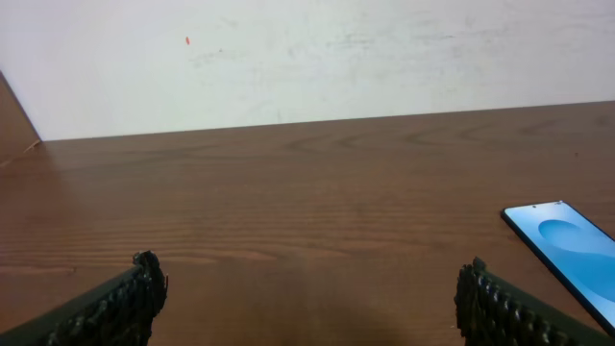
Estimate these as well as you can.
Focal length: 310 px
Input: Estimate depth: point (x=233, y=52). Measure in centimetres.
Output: 54.0 centimetres
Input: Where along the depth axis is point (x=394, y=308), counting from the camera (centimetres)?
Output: 26.3 centimetres
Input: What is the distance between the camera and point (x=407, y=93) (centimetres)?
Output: 58.5 centimetres
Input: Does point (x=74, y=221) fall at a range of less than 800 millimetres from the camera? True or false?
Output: true
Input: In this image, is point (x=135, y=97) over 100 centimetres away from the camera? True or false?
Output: false
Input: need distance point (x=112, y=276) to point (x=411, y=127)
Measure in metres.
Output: 0.494 metres
